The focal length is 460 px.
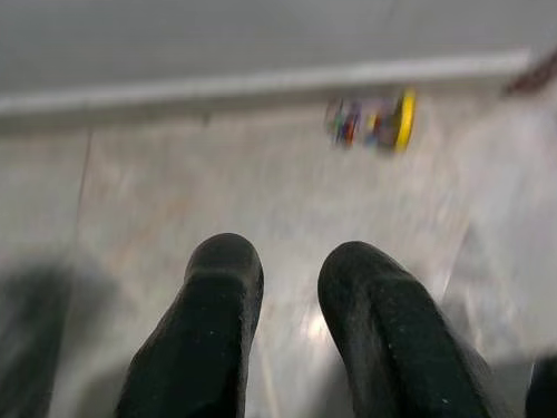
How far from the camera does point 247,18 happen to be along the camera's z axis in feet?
1.634

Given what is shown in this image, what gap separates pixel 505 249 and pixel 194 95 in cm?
52.3

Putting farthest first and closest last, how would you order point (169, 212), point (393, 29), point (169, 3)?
1. point (169, 212)
2. point (393, 29)
3. point (169, 3)

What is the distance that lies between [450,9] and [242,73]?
0.859ft

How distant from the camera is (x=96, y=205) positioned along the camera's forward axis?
2.140 ft

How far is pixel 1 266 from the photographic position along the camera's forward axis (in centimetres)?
61.8

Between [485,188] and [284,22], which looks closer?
[284,22]

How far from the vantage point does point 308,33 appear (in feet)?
1.788

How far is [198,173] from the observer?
678 mm

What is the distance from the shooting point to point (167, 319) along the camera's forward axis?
0.068 metres

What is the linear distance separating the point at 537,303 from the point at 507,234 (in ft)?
0.369

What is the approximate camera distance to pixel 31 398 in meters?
0.589

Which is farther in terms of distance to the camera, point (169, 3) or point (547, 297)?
point (547, 297)

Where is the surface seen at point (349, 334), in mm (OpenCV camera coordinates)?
(13, 24, 85)

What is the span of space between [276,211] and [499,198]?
356 mm

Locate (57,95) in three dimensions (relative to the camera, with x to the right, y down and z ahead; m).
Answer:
(-0.291, -0.150, 0.586)

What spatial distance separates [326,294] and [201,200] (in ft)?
1.928

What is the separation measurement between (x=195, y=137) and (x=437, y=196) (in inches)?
15.14

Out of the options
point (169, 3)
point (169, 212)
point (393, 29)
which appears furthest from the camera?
point (169, 212)

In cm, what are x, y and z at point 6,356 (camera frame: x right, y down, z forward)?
(-37.2, 20.1, 59.5)

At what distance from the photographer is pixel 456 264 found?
0.696 metres

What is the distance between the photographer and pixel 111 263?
0.638 meters
